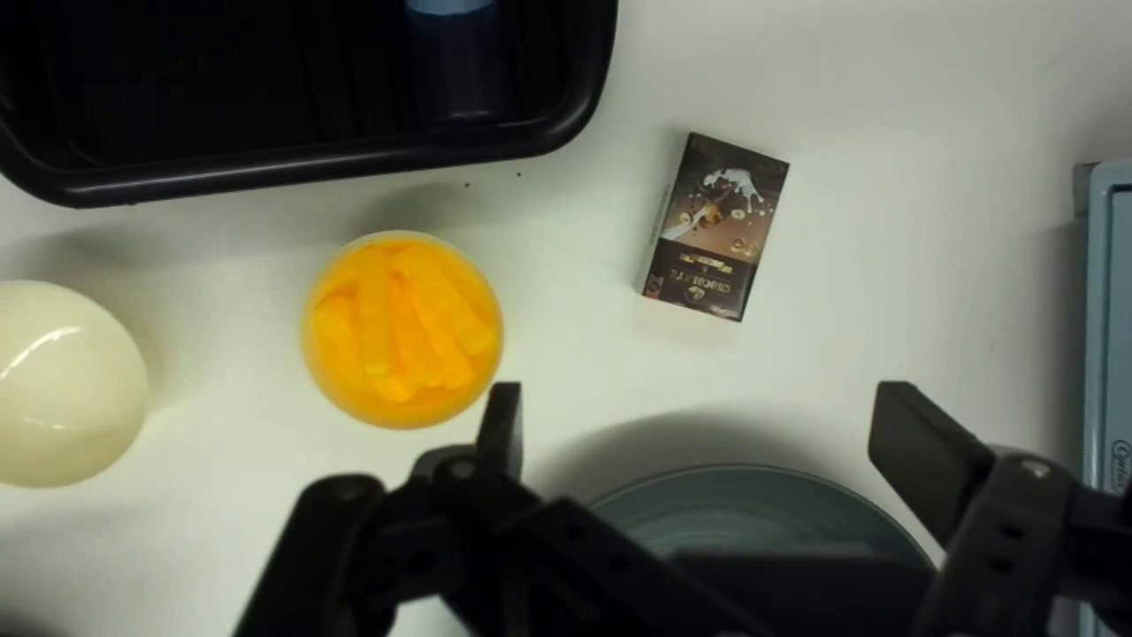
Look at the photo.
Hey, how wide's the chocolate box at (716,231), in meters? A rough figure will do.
0.05 m wide.

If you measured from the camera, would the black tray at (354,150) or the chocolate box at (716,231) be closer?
The nearer one is the black tray.

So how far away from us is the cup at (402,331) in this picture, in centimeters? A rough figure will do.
Roughly 26 cm from the viewpoint.

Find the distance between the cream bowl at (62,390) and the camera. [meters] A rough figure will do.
That's 0.27 m.

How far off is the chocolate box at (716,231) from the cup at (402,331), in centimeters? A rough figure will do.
approx 14 cm

